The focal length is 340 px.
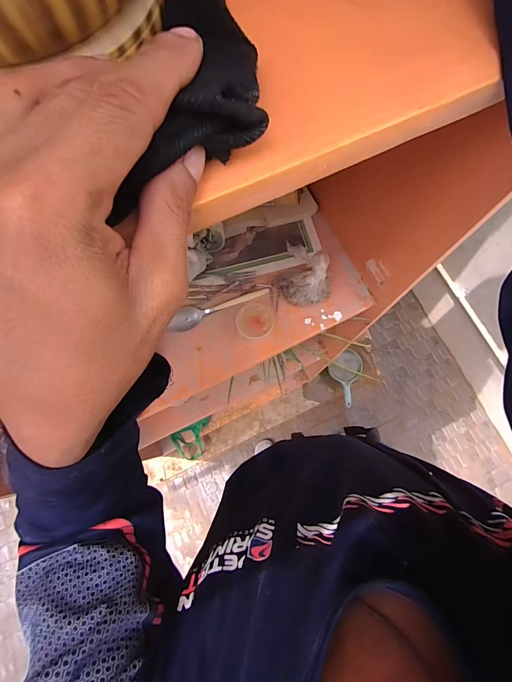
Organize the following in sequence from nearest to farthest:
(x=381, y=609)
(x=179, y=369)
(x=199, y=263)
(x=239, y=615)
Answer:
(x=381, y=609) → (x=239, y=615) → (x=199, y=263) → (x=179, y=369)

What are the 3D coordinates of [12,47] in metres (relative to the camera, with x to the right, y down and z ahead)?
(-0.097, -0.117, 0.134)

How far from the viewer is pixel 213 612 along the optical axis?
0.222 meters

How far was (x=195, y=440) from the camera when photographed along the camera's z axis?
134.0 cm

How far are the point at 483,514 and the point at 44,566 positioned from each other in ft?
1.049

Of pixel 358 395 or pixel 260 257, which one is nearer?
pixel 260 257

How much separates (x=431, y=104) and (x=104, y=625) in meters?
0.367

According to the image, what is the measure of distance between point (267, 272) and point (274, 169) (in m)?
0.432

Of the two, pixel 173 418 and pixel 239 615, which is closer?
pixel 239 615

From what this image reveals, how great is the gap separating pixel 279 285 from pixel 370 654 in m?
0.486

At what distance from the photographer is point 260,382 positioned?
3.241 feet

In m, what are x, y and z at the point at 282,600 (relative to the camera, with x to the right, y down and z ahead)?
(0.016, 0.158, 0.205)

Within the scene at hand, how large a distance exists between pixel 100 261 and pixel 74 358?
3.4 centimetres

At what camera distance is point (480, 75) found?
0.554ft

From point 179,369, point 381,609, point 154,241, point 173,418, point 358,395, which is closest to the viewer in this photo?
point 154,241

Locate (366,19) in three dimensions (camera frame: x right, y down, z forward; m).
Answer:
(0.060, -0.175, 0.183)

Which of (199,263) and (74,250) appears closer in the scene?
(74,250)

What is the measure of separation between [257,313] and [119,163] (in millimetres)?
452

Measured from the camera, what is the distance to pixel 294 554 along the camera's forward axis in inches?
9.53

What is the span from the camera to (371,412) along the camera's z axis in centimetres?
143.7

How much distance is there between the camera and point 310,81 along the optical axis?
0.172m

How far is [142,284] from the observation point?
12.3 cm

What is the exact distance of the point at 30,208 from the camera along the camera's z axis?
8.9 centimetres
